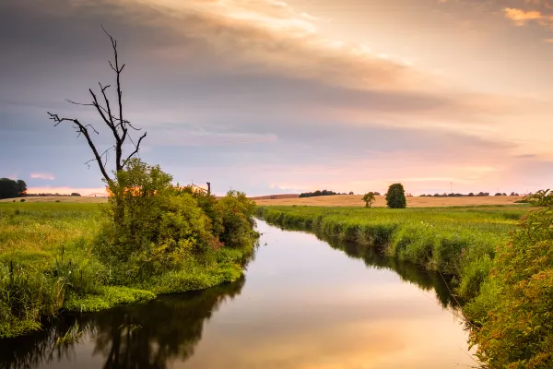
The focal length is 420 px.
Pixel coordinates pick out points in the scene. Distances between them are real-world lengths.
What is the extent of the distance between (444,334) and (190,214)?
437 inches

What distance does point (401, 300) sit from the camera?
1579 cm

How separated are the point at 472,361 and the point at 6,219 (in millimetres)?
30870

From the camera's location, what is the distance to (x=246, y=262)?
24.0m

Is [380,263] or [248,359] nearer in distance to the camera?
[248,359]

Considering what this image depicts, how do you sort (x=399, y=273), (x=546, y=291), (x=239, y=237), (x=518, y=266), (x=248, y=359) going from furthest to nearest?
(x=239, y=237), (x=399, y=273), (x=248, y=359), (x=518, y=266), (x=546, y=291)

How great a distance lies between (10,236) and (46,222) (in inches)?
334

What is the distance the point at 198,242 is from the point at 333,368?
35.6 feet

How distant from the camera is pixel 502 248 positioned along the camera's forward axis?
34.9 feet

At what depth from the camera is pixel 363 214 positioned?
47.2 metres

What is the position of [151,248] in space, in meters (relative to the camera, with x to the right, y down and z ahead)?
(-4.87, 2.50, 16.23)

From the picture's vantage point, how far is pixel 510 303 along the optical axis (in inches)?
267

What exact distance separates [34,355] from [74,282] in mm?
3856

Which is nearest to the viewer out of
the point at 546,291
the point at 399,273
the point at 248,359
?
the point at 546,291

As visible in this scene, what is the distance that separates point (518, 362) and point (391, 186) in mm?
74219

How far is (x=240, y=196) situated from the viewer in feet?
103

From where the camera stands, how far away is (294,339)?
11.3 meters

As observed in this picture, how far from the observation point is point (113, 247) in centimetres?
1622

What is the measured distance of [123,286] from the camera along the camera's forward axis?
15.0 metres

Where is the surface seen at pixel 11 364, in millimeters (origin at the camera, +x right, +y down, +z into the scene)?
(-5915, 4022, 9289)

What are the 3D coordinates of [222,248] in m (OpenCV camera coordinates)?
(-3.09, 3.67, 23.86)

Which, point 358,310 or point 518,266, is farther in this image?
point 358,310

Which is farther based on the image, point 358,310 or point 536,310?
point 358,310
